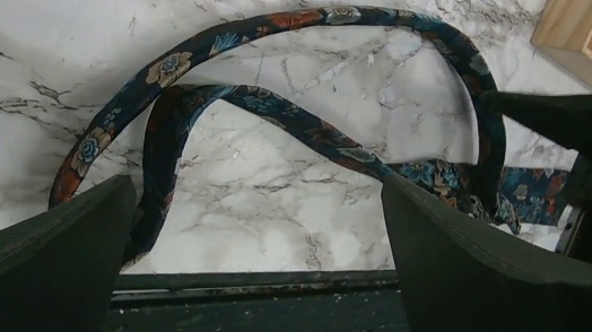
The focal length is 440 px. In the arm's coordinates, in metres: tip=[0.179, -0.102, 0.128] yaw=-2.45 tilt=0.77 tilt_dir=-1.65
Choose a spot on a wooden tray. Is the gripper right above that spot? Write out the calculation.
Wooden tray: pixel (586, 25)
Going straight down, the gripper lands at: (146, 103)
Offset right in the image ≈ 0.398 m
Offset up in the image ≈ 0.018 m
Image right, in the arm's axes = (cos(yaw), sin(yaw)) = (cos(-2.45), sin(-2.45)) = (-0.770, -0.638)
Image up, in the arm's axes = (-sin(yaw), cos(yaw)) = (0.638, -0.770)
Move = offset right * image right + offset up * image up = 0.398 * (-0.770, -0.638) + 0.018 * (0.638, -0.770) = (-0.295, -0.268) m
New position = tip + move = (0.179, -0.102) + (-0.295, -0.268) = (-0.116, -0.370) m
Length of the move = sqrt((-0.295)^2 + (-0.268)^2) = 0.399 m
Lined up (within 0.02 m)? 0.399 >= 0.02, so no
